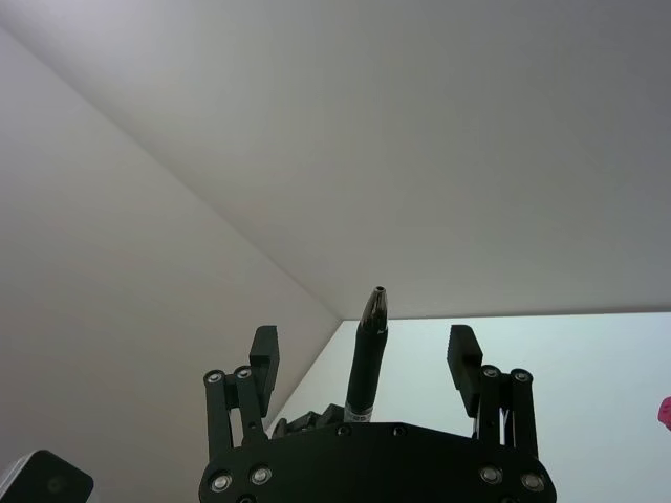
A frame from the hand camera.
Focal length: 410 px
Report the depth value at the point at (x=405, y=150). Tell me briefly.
Looks like 0.409 meters.
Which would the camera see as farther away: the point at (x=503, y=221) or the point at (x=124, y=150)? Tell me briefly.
the point at (x=124, y=150)
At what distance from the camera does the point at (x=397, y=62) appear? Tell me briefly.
0.332 meters.
